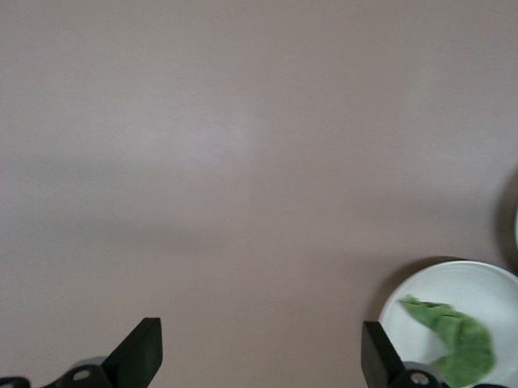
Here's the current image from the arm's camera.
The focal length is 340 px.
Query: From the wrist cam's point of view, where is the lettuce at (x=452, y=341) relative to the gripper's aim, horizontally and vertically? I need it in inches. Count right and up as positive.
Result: +8.6, -4.9
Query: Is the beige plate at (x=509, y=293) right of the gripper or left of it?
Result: right
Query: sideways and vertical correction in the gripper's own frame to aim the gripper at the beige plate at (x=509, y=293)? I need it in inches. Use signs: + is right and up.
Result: +11.2, -2.5
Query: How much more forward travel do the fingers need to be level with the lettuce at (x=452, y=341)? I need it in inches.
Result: 9.6
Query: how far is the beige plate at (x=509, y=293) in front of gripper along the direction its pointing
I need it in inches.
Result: 9.6
